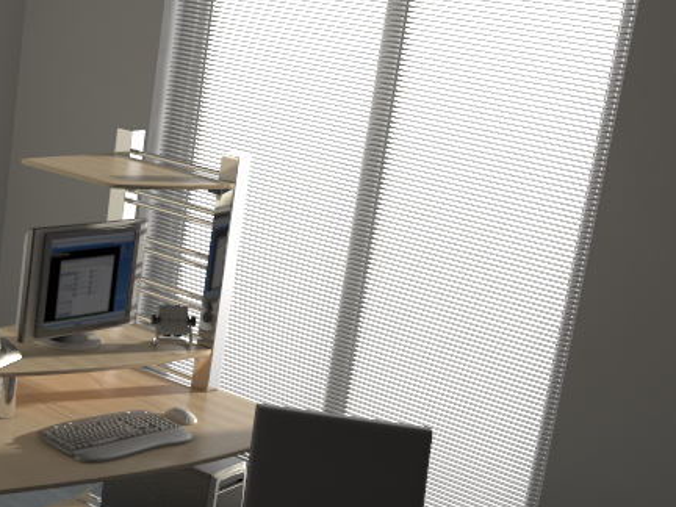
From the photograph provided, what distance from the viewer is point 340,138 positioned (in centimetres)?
549

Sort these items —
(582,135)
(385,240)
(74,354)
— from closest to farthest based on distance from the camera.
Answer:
(74,354), (582,135), (385,240)

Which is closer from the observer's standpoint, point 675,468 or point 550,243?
point 675,468

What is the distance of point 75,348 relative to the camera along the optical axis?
14.8 feet

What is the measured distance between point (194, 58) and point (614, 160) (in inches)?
77.1

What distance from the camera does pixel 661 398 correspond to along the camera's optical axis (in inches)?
192

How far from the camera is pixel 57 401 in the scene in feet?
14.7

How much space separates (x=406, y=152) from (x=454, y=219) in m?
0.32

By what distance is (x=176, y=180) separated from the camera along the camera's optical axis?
4.54 meters

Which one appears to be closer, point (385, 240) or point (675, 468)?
point (675, 468)

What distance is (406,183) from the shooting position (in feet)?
17.6

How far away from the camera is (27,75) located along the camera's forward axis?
6250mm

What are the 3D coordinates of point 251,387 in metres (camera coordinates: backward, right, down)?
(-5.85, -0.37, 0.57)

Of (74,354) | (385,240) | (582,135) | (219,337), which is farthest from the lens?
(385,240)

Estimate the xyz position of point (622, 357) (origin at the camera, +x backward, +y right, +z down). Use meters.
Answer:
(-4.93, 0.97, 0.36)

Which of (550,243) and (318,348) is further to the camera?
(318,348)

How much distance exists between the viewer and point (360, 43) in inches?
218

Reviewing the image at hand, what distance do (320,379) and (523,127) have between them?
1.34 meters

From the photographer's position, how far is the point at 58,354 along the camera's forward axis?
4.44m

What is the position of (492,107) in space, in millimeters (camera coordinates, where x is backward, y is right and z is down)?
(-5281, 569, -546)

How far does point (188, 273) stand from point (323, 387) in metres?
0.80

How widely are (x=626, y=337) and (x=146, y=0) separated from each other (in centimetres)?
244

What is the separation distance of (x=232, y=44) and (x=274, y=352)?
4.22ft
